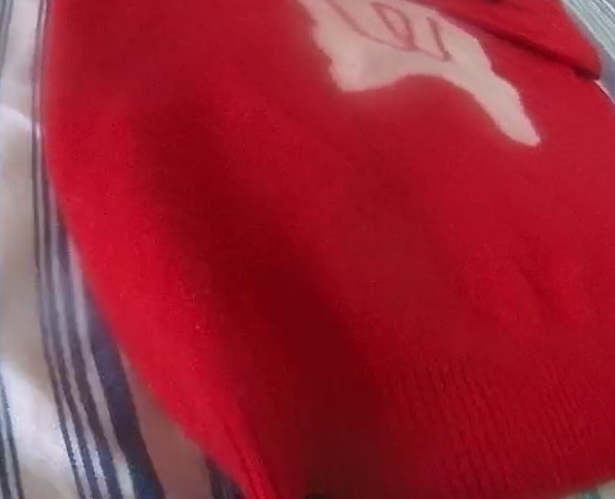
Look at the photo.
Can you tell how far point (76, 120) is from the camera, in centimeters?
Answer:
15.0cm
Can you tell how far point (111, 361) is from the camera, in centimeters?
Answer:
11.4cm
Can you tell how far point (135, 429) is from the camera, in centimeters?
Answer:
10.6cm
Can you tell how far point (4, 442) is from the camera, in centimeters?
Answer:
9.4cm
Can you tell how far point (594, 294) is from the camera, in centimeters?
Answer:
19.4cm
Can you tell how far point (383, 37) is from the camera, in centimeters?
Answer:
26.1cm
